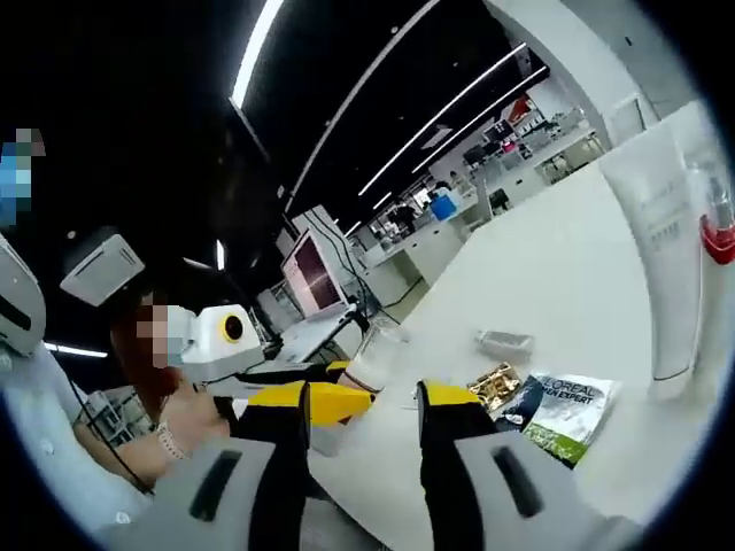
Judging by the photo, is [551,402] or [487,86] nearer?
[551,402]

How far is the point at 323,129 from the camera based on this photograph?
2.80 meters

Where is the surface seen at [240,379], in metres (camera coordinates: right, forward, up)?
(-0.112, 0.184, -0.094)

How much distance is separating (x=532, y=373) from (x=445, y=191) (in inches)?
126.36

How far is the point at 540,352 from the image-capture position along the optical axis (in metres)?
0.22

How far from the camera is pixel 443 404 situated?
0.247 feet

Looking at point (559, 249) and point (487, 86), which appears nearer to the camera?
point (559, 249)

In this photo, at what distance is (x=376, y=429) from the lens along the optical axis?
12.30 inches

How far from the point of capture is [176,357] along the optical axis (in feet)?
0.53

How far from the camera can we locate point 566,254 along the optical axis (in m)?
0.33

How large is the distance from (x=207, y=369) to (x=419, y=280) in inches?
152.54

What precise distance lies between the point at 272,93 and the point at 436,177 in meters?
4.17

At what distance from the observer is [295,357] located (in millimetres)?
545

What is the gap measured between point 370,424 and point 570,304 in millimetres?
349

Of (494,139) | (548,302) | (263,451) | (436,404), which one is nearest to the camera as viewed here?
(263,451)

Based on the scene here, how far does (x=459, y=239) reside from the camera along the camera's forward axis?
2556mm

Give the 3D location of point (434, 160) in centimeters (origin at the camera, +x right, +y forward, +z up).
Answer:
(161.0, 495.6, 265.0)
